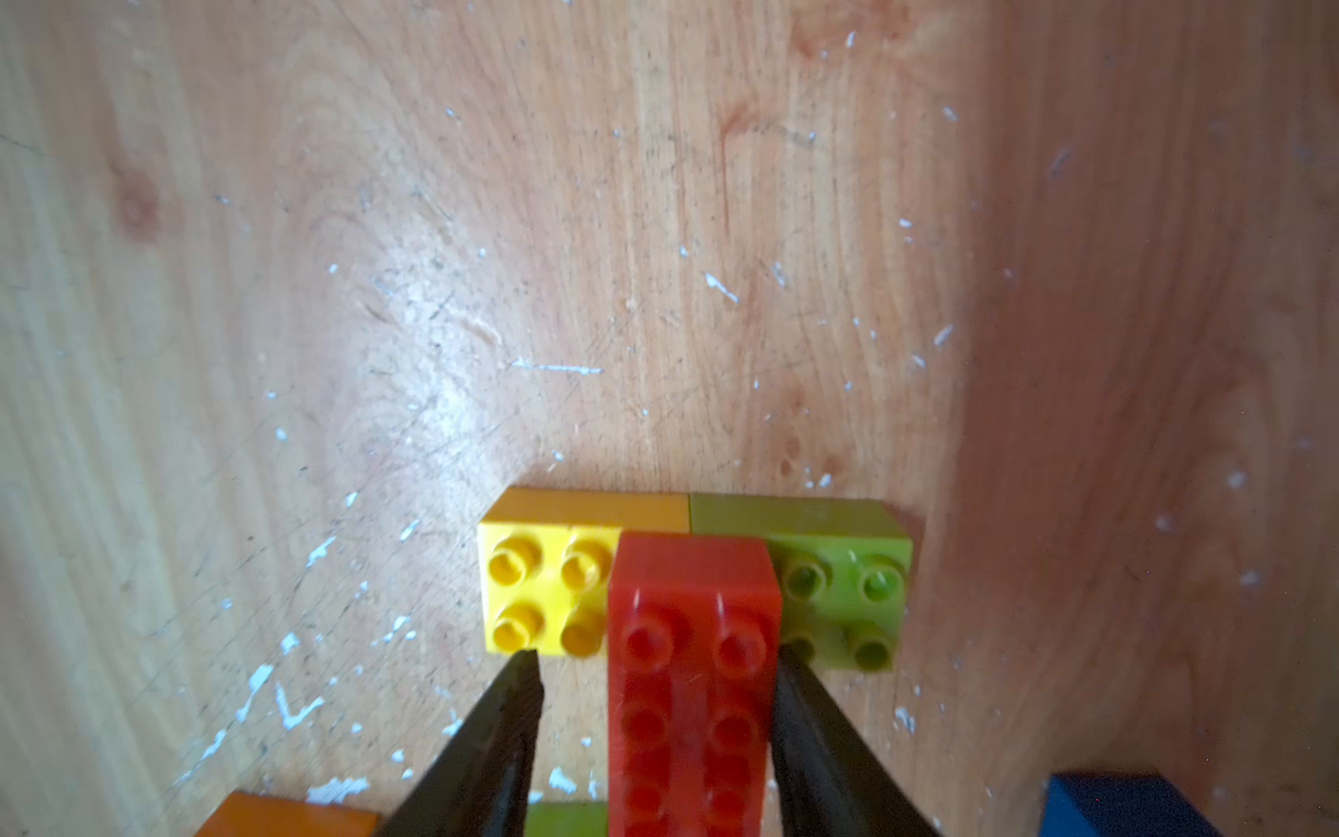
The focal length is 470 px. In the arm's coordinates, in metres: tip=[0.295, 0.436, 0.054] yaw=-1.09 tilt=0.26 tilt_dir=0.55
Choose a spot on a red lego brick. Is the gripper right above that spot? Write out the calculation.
Red lego brick: pixel (691, 681)
Going straight down, the gripper lands at: (659, 676)
Offset right in the image ≈ 0.006 m
Offset up in the image ≈ 0.003 m
Image right, in the arm's axes = (cos(yaw), sin(yaw)) = (cos(-1.09), sin(-1.09)) = (0.462, -0.887)
Image up, in the arm's axes = (-sin(yaw), cos(yaw)) = (0.887, 0.462)
Move = offset right * image right + offset up * image up = 0.006 * (0.462, -0.887) + 0.003 * (0.887, 0.462) = (0.005, -0.004) m
Target = tip + move = (0.295, 0.436) + (0.005, -0.004) = (0.300, 0.432) m
Distance to move = sqrt(0.005^2 + (-0.004)^2) = 0.006 m
Lined up (within 0.02 m)? 0.006 < 0.02, so yes
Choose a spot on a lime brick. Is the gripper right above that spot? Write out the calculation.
Lime brick: pixel (845, 595)
Going straight down, the gripper lands at: (659, 676)
Offset right in the image ≈ 0.041 m
Offset up in the image ≈ 0.010 m
Image right, in the arm's axes = (cos(yaw), sin(yaw)) = (cos(-1.09), sin(-1.09)) = (0.462, -0.887)
Image up, in the arm's axes = (-sin(yaw), cos(yaw)) = (0.887, 0.462)
Move = offset right * image right + offset up * image up = 0.041 * (0.462, -0.887) + 0.010 * (0.887, 0.462) = (0.028, -0.032) m
Target = tip + move = (0.295, 0.436) + (0.028, -0.032) = (0.323, 0.404) m
Distance to move = sqrt(0.028^2 + (-0.032)^2) = 0.043 m
Lined up (within 0.02 m)? 0.043 >= 0.02, so no
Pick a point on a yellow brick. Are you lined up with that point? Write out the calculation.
Yellow brick: pixel (546, 595)
Going straight down, the gripper lands at: (659, 676)
Offset right in the image ≈ -0.026 m
Offset up in the image ≈ 0.008 m
Image right, in the arm's axes = (cos(yaw), sin(yaw)) = (cos(-1.09), sin(-1.09)) = (0.462, -0.887)
Image up, in the arm's axes = (-sin(yaw), cos(yaw)) = (0.887, 0.462)
Move = offset right * image right + offset up * image up = -0.026 * (0.462, -0.887) + 0.008 * (0.887, 0.462) = (-0.005, 0.027) m
Target = tip + move = (0.295, 0.436) + (-0.005, 0.027) = (0.290, 0.463) m
Distance to move = sqrt((-0.005)^2 + 0.027^2) = 0.027 m
Lined up (within 0.02 m)? 0.027 >= 0.02, so no
